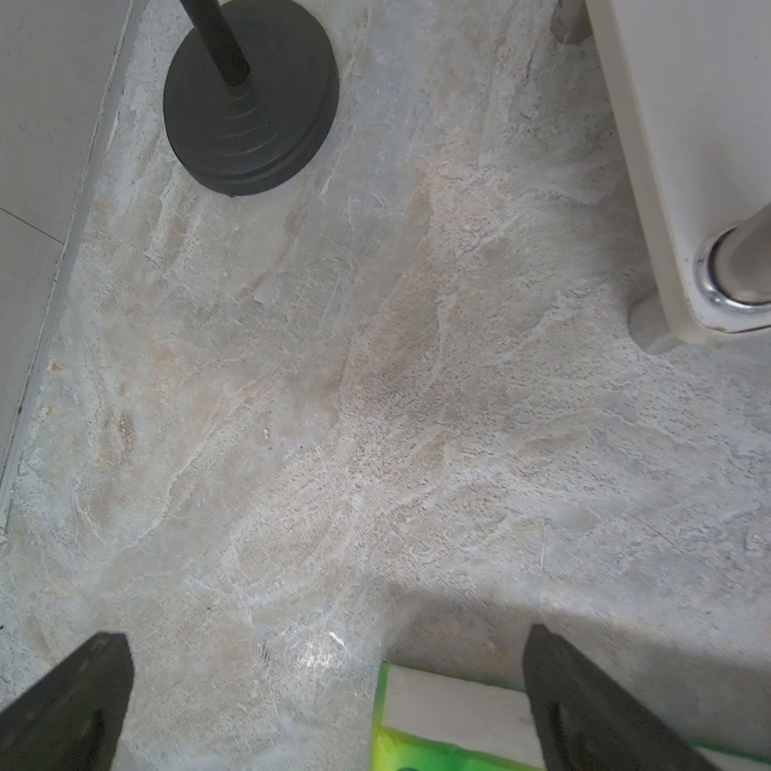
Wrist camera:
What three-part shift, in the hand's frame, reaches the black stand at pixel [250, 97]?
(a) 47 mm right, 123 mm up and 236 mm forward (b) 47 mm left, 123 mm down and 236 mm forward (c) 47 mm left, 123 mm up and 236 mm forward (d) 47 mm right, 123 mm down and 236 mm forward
c
